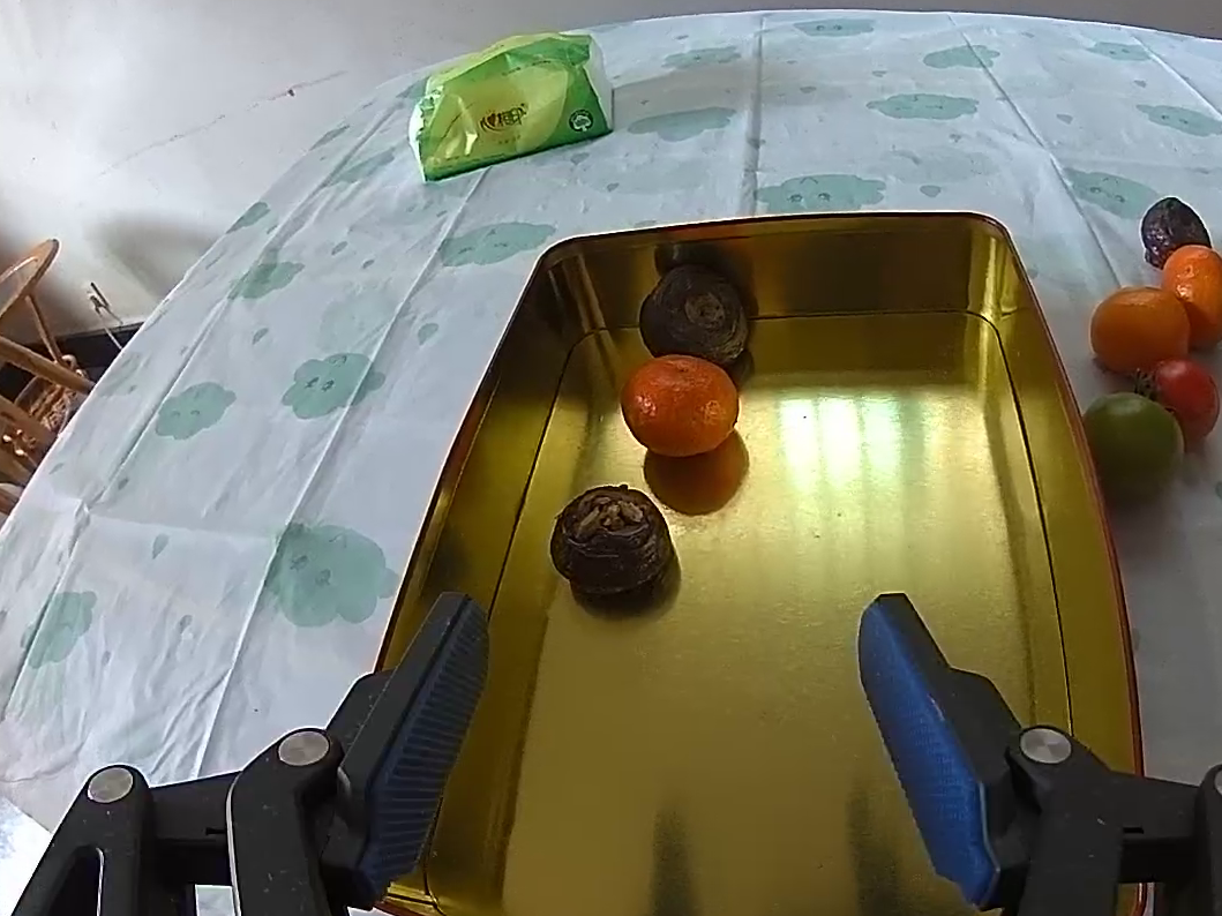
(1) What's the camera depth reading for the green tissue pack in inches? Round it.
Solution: 17
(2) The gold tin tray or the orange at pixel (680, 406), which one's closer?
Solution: gold tin tray
